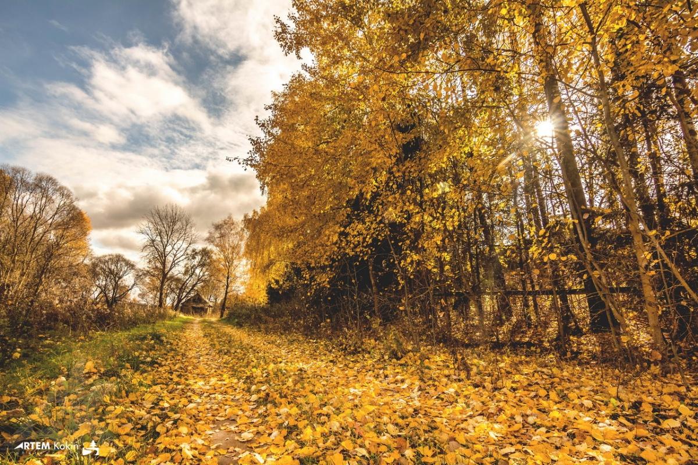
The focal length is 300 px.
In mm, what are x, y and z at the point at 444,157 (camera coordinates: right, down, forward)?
(2153, -1692, 6734)

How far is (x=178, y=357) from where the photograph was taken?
7.67 m

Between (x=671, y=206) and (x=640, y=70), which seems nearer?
(x=640, y=70)

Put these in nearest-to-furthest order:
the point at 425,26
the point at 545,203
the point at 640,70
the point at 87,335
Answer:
the point at 640,70 < the point at 425,26 < the point at 545,203 < the point at 87,335

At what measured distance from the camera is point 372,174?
27.9 feet

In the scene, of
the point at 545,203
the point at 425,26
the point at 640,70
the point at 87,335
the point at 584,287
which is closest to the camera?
the point at 640,70

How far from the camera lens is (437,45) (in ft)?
17.2

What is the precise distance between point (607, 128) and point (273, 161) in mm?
7439

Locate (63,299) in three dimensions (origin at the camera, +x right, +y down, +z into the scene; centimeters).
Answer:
(-904, 211, 942)

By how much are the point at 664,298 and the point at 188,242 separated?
3826 cm

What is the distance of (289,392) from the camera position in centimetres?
473

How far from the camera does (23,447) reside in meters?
2.58

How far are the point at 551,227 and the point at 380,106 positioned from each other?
14.6ft

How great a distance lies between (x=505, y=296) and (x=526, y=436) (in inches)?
156

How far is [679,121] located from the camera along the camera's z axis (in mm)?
4812

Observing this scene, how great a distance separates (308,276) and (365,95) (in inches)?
274

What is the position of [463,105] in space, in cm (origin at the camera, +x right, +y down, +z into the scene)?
(233, -258, 604)

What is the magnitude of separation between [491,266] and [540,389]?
4.29 m

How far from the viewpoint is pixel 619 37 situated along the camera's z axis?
5.02 m

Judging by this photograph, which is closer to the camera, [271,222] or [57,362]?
[57,362]

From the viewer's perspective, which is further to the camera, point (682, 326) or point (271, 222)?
point (271, 222)

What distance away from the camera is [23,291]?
920cm

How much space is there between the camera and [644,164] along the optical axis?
210 inches
